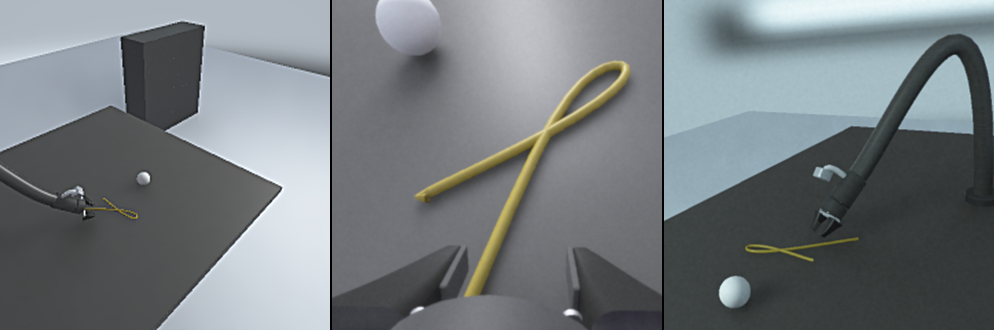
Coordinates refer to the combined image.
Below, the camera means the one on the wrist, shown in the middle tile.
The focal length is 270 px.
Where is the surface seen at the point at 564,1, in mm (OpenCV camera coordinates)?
(72, -173, 281)

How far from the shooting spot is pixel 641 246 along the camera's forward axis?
11.9cm

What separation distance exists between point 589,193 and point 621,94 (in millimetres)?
84

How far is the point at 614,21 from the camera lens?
0.235m

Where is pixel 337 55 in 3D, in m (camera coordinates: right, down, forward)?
(-0.172, -0.120, 0.334)

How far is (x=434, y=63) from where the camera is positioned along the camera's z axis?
0.889ft

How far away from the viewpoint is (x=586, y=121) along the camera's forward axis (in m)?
0.175

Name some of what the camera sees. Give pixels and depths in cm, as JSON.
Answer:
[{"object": "ball", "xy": [408, 22], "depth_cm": 24.6}]

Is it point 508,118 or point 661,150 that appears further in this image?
point 508,118

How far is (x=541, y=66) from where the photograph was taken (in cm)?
22.4

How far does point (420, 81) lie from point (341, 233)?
0.468ft

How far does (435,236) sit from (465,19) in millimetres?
252

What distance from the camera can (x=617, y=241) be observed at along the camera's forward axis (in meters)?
0.124

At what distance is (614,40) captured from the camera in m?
0.219

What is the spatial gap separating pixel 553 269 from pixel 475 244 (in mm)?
44

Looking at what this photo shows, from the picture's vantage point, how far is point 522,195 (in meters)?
0.154
